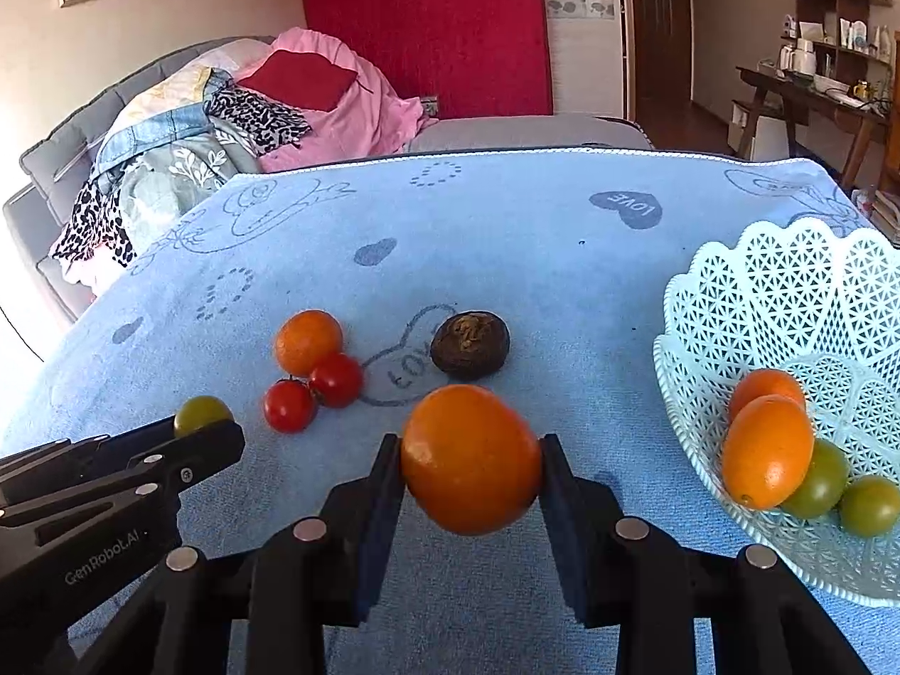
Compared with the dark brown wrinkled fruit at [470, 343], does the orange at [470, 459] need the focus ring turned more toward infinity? no
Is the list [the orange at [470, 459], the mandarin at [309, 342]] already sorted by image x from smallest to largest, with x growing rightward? no
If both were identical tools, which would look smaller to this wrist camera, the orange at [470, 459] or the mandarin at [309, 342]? the mandarin
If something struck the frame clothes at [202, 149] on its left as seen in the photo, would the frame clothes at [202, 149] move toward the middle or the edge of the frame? the middle
